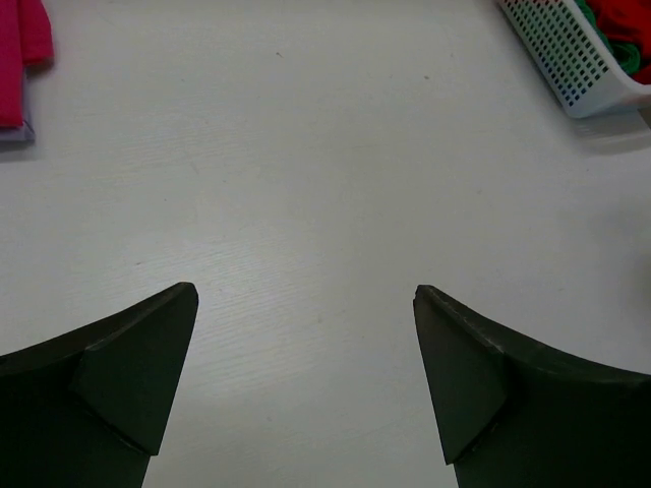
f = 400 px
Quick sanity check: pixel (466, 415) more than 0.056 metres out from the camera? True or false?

True.

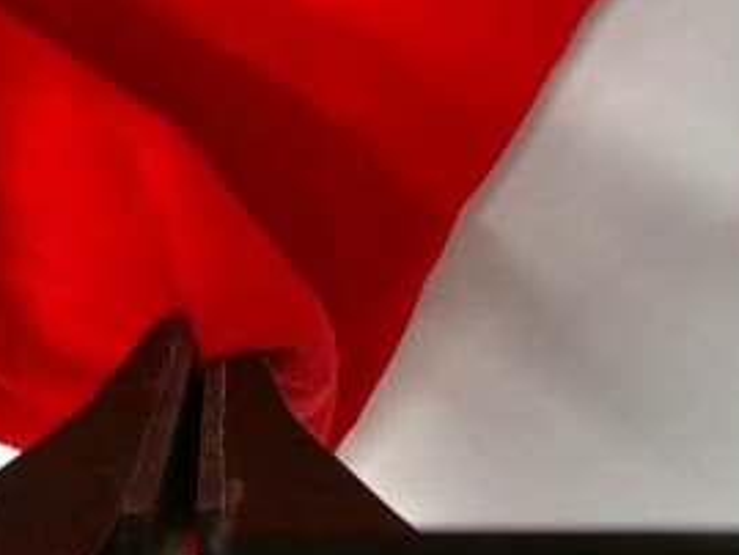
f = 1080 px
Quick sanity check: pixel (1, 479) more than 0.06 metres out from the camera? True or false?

True.

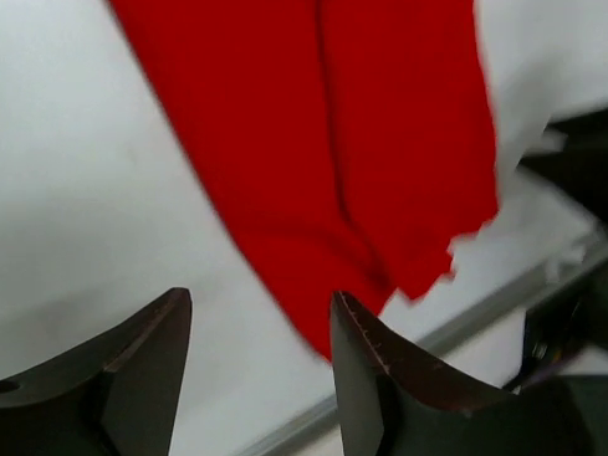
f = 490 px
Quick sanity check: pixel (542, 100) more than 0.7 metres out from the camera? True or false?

False.

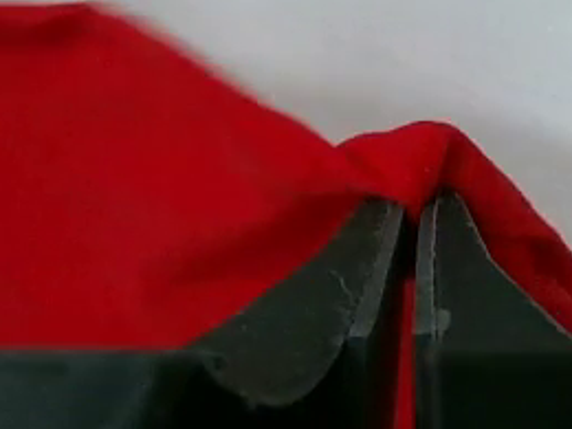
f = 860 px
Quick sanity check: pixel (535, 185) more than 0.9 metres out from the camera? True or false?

False.

